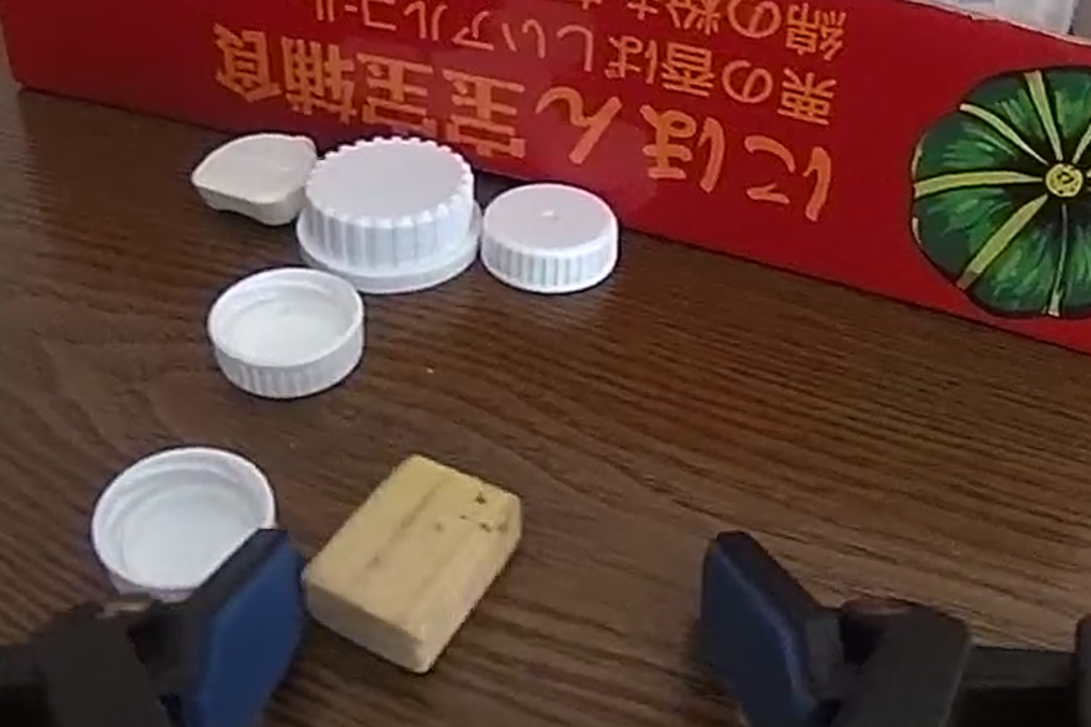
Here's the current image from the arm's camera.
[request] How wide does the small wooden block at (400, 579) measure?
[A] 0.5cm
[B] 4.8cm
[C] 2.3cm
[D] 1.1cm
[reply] [C] 2.3cm
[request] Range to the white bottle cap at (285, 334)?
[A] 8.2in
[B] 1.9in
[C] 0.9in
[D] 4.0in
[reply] [A] 8.2in
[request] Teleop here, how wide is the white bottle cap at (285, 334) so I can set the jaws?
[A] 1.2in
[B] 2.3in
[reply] [A] 1.2in
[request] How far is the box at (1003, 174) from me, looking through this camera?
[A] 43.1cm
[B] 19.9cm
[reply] [B] 19.9cm
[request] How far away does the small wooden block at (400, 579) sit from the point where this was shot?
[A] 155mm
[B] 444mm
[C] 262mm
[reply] [A] 155mm
